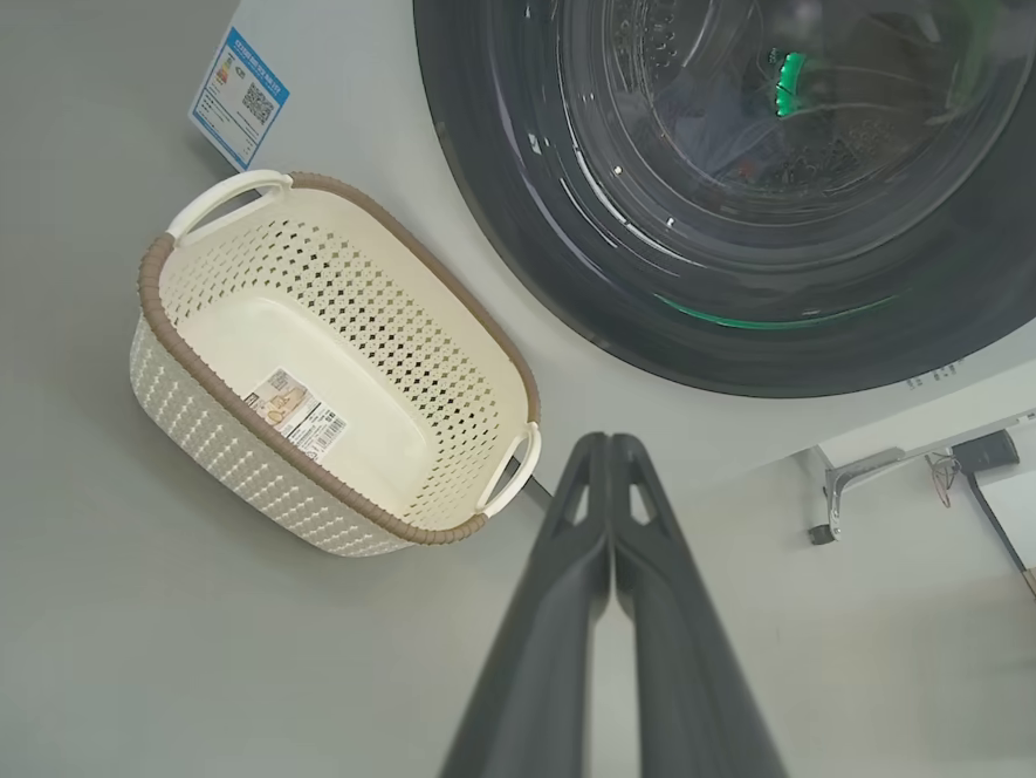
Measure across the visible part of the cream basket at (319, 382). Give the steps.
Real size ≈ 25.0 cm
Opposite edges: (224, 482), (437, 261)
Size in the image = √((437 − 224)² + (482 − 261)²) = 307 px
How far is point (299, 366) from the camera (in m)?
0.538
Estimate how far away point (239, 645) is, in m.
0.416
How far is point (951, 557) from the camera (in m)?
2.283
